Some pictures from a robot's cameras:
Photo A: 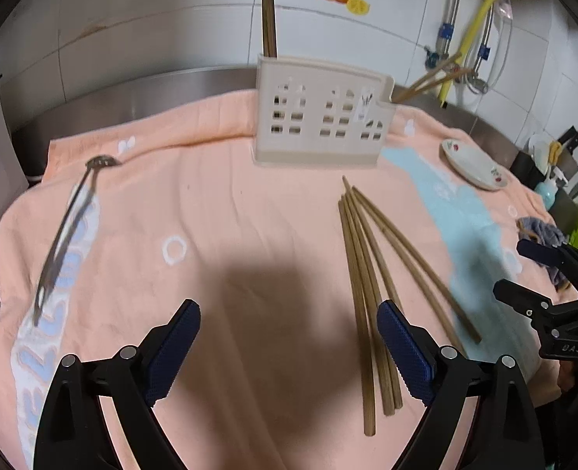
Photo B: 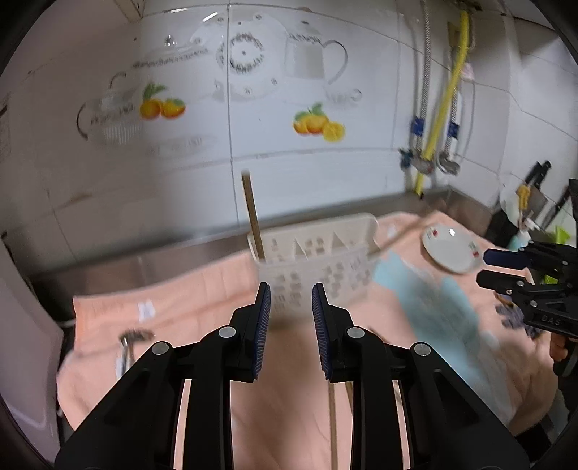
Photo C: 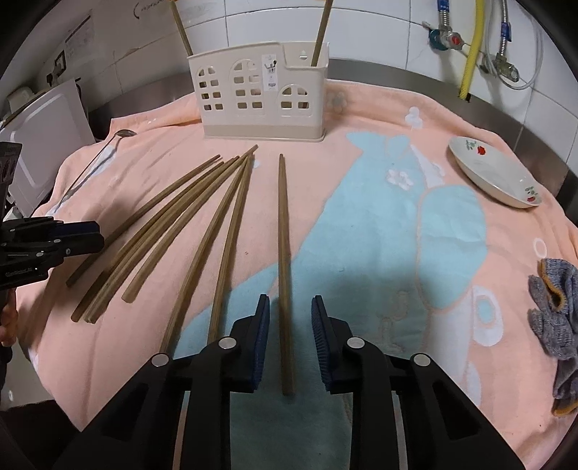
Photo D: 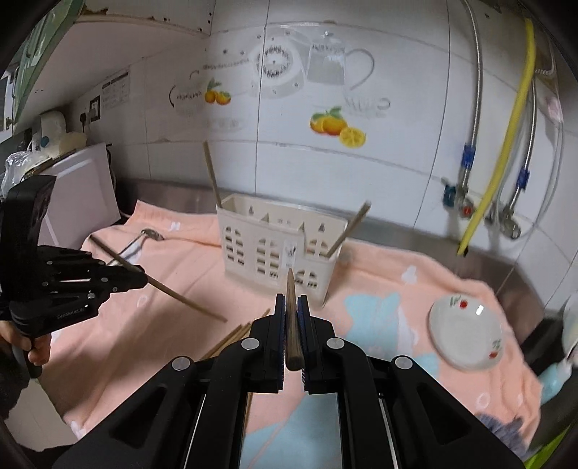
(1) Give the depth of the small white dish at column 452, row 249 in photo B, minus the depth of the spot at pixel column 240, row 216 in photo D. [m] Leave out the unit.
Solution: 0.161
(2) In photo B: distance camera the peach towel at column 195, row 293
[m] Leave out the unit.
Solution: 0.332
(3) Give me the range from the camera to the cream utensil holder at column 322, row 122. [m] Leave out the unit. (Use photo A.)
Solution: 0.271
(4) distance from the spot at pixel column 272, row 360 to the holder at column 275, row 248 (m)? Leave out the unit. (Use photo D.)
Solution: 0.243
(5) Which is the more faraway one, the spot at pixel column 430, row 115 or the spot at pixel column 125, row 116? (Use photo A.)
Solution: spot at pixel column 430, row 115
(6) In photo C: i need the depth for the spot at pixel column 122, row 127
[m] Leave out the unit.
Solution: 0.394
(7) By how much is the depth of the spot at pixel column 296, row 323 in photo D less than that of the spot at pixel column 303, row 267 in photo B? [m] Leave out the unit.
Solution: 0.165
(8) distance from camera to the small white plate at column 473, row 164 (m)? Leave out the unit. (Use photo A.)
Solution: 0.433
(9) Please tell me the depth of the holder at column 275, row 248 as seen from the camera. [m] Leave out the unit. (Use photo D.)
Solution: 0.315
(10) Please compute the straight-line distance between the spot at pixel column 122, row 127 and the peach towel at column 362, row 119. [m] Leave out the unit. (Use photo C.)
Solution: 0.566
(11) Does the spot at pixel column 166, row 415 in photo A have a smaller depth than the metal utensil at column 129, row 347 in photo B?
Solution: yes
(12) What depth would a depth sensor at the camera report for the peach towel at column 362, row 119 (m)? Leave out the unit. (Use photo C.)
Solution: 0.333
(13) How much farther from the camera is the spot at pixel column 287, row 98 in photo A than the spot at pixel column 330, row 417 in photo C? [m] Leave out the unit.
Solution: 0.151
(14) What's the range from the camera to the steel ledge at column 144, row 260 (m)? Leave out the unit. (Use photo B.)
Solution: 0.301
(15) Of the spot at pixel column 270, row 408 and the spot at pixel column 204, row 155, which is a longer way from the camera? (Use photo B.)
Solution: spot at pixel column 204, row 155
